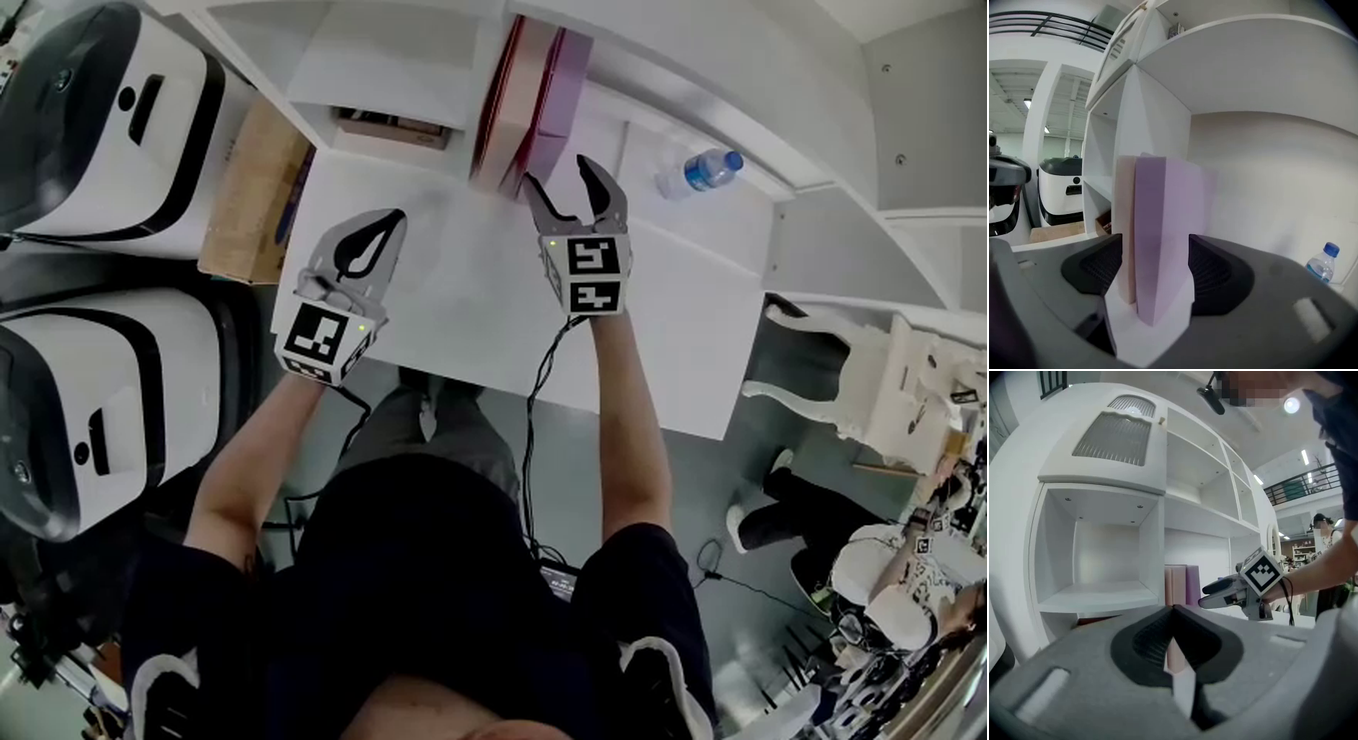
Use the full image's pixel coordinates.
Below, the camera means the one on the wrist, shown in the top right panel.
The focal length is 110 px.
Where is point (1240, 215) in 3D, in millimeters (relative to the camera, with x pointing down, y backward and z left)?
(92, -306, -205)

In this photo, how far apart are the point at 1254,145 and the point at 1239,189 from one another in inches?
5.36

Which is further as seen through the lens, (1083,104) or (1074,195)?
(1083,104)

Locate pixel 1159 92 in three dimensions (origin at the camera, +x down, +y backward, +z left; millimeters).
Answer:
(-196, -189, 24)

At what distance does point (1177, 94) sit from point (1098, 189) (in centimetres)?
29.6

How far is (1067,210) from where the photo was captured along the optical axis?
56.1 centimetres

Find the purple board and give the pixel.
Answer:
(1162, 238)

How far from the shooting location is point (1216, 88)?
0.613ft

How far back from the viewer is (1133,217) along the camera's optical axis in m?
0.13

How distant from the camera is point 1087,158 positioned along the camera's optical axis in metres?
0.31

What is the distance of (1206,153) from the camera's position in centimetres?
35.7

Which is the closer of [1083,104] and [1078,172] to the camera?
[1078,172]

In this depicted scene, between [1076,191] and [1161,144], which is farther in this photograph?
[1076,191]

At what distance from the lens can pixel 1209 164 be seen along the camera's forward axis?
0.35 meters

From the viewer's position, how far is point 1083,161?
0.983ft

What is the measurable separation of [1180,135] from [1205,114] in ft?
0.51

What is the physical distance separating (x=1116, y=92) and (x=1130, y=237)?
30.8cm

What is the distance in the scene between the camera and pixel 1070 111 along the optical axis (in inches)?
67.68
